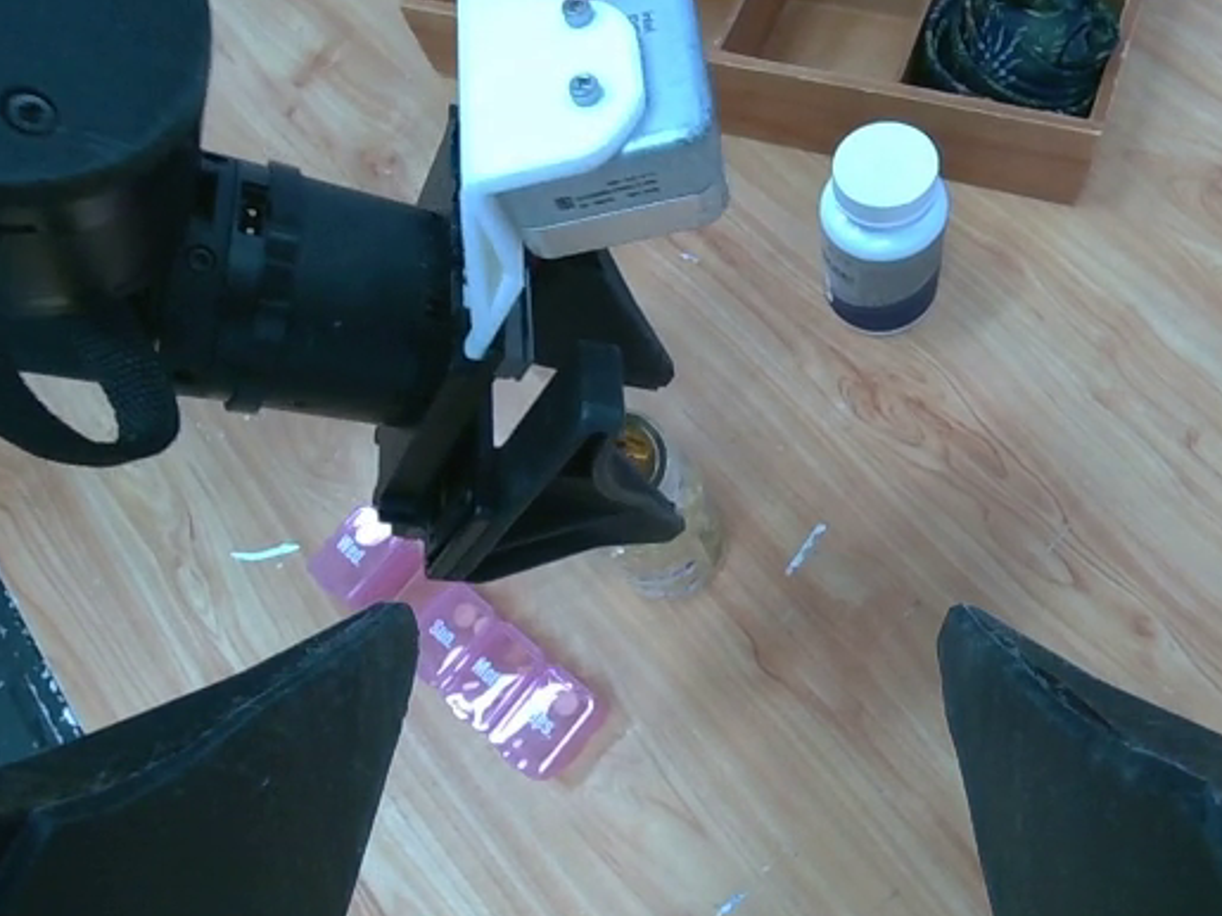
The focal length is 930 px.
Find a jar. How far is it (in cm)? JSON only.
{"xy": [888, 193], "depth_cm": 33.8}
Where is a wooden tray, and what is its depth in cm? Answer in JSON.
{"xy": [812, 27], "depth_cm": 47.3}
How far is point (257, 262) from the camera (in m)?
0.196
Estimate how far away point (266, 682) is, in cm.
10.8
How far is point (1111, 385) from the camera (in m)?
0.393
